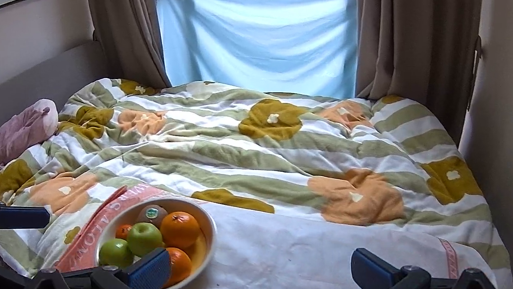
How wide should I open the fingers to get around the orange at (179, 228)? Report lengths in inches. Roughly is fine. approximately 2 in
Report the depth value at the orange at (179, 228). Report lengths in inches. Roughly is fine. approximately 16 in
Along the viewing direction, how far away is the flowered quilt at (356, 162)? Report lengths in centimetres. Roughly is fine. approximately 88 cm
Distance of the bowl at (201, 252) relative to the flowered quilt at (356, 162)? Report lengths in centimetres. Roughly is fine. approximately 64 cm
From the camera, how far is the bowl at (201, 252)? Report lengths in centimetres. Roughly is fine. approximately 43 cm
